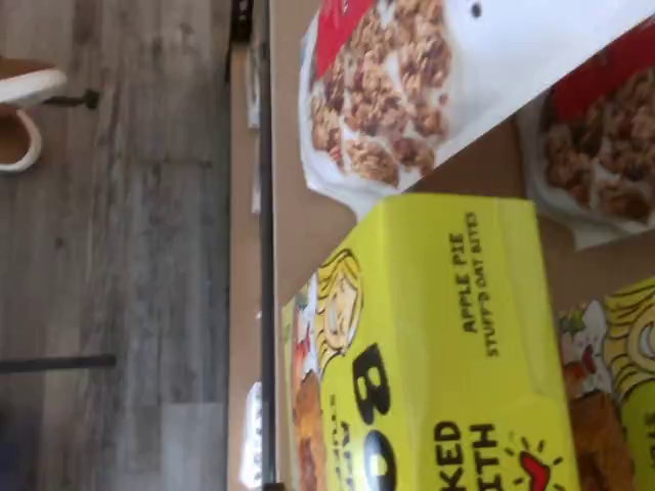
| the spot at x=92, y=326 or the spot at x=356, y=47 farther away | spot at x=92, y=326 |
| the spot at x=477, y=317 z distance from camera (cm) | 16.5 |
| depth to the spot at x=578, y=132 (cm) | 31.5 |
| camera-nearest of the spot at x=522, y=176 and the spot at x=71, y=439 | spot at x=522, y=176 |
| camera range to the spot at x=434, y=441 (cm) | 15.4 |
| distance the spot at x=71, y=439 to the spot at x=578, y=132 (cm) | 86.9 |
